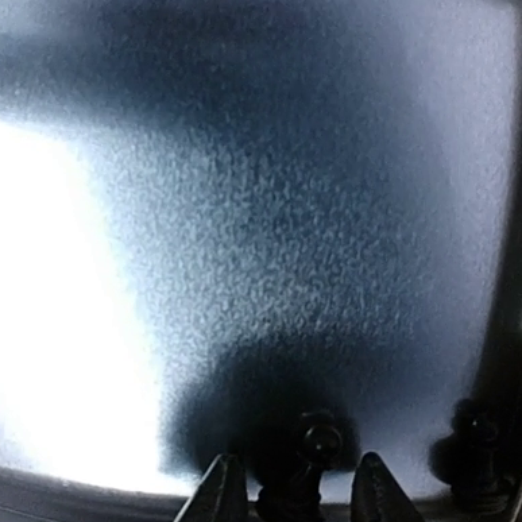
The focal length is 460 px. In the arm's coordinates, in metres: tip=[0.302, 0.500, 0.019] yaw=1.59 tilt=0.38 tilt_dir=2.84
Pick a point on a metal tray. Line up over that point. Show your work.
Metal tray: at (211, 171)
Where the gripper would land: (297, 469)
Error right in the image ≈ -0.015 m
Error up in the image ≈ 0.066 m
Image right, in the arm's axes = (cos(yaw), sin(yaw)) = (cos(1.59), sin(1.59)) = (-0.019, 1.000)
Image up, in the arm's axes = (-sin(yaw), cos(yaw)) = (-1.000, -0.019)
Move = error right · image right + error up · image up = -0.015 · (-0.019, 1.000) + 0.066 · (-1.000, -0.019) = (-0.066, -0.016) m
Goal = tip + move = (0.302, 0.500) + (-0.066, -0.016) = (0.236, 0.484) m
Distance to move = √((-0.066)² + (-0.016)²) = 0.068 m
Lined up before moving (within 0.02 m)? 0.068 ≥ 0.02, so no
